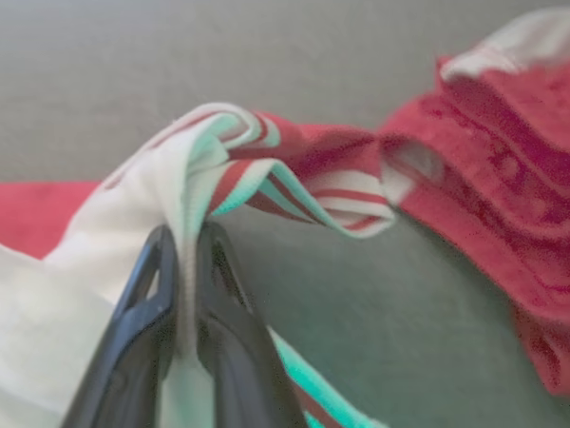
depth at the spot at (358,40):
27 centimetres
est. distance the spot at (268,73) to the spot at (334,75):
3 centimetres
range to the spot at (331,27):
28 centimetres
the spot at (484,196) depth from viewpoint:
18 centimetres
